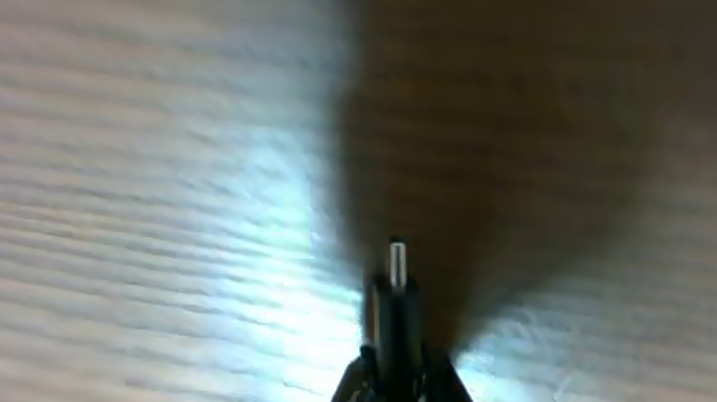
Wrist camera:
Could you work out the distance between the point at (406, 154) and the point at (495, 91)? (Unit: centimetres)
It comes to 1.6 centimetres.
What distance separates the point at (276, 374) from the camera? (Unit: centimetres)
10.6 centimetres, roughly.
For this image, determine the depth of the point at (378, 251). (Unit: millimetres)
Around 90 millimetres.
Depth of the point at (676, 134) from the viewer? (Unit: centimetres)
Roughly 7.3 centimetres from the viewpoint.
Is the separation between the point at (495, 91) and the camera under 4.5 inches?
yes
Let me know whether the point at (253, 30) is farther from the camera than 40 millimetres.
yes
